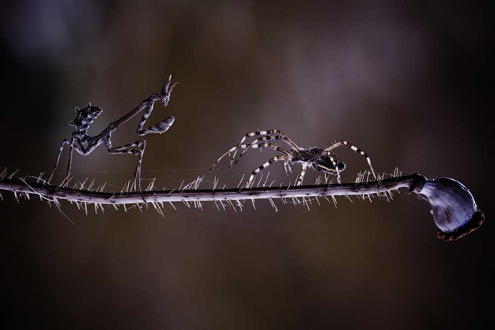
> i need the depth for the dried seed pod
3.6 inches
> In terms of distance from the camera, does the spider at x=294, y=155 exceed the spot at x=283, y=122? (Y/N)
N
> Tell me which of the spot at x=194, y=196 and the spot at x=145, y=52 is more distant from the lens.
the spot at x=145, y=52
> So how far away from us is the spot at x=255, y=101 in this picture?
5.6 inches
